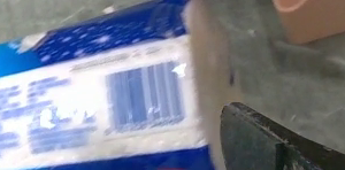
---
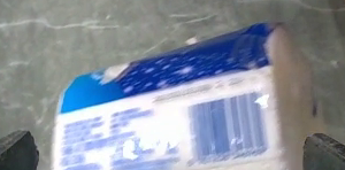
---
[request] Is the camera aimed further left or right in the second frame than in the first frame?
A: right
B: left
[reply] B
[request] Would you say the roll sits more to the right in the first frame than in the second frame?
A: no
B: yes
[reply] A
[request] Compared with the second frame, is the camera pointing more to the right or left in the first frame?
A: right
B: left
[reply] A
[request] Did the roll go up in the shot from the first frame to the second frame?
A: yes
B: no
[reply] B
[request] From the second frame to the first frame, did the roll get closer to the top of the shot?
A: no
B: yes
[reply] B
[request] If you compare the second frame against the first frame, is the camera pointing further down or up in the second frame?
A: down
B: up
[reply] B
